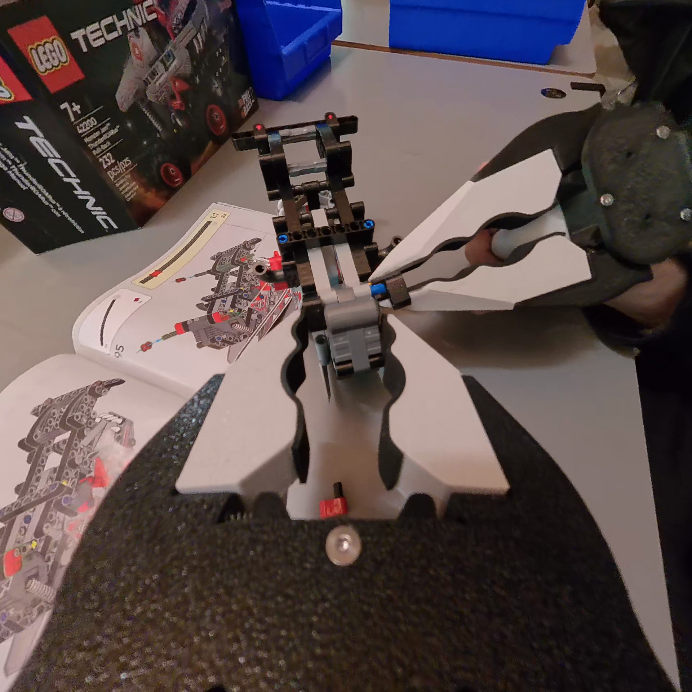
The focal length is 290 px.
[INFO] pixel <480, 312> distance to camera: 22 cm
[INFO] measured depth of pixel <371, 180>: 32 cm
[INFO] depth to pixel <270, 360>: 10 cm
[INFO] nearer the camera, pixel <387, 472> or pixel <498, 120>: Pixel <387, 472>
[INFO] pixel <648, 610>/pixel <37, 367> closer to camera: Pixel <648, 610>
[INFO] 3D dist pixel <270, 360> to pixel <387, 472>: 5 cm
